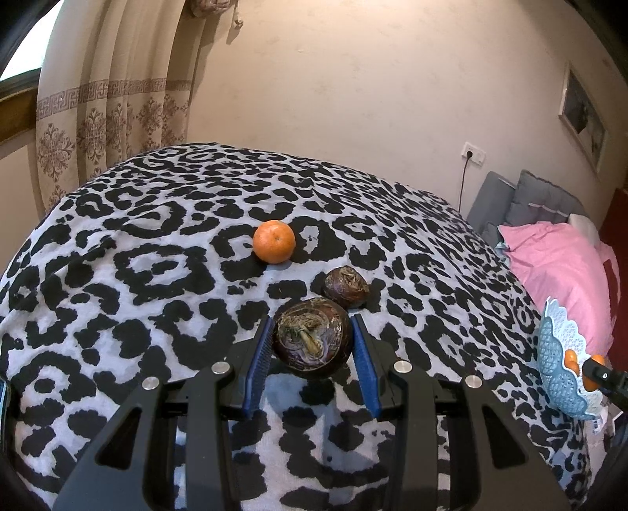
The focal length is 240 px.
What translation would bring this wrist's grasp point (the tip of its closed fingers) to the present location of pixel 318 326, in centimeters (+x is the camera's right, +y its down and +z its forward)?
(0.4, -0.4, -2.1)

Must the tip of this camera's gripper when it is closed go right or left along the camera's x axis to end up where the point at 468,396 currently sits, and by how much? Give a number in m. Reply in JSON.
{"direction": "right", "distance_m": 0.050}

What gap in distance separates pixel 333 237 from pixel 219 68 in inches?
45.01

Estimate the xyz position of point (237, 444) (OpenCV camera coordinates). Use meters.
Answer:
(-0.042, 0.104, 0.102)

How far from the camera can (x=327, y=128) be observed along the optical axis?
103.5cm

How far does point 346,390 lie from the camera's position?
147 millimetres

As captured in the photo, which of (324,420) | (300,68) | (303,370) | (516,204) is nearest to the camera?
(303,370)

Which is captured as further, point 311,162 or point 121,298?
point 311,162

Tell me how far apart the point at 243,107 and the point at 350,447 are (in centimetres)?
124.3

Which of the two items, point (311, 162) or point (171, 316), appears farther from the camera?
point (311, 162)

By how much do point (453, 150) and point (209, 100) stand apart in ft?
4.307

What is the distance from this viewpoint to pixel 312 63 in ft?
2.762

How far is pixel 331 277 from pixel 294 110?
105.9cm

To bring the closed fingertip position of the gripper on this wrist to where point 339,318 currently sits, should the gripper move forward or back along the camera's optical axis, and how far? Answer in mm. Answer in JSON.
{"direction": "back", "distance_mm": 18}

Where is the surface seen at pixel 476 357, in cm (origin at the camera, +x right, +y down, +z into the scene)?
(16.9, 10.0, 19.0)

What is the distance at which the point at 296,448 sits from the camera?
109mm

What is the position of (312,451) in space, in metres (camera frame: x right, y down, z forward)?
(0.000, 0.113, 0.109)

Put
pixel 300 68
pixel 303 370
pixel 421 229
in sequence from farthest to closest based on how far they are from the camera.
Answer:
pixel 300 68 → pixel 421 229 → pixel 303 370

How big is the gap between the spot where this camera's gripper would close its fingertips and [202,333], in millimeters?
81

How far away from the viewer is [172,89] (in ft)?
2.554

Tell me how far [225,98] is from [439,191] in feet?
4.072

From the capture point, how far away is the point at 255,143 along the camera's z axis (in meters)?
1.071

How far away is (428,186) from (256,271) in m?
1.279

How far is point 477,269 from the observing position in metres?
0.328

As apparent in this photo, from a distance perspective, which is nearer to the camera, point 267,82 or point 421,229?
point 421,229

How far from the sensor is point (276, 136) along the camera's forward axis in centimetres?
105.6

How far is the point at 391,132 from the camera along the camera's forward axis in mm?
1041
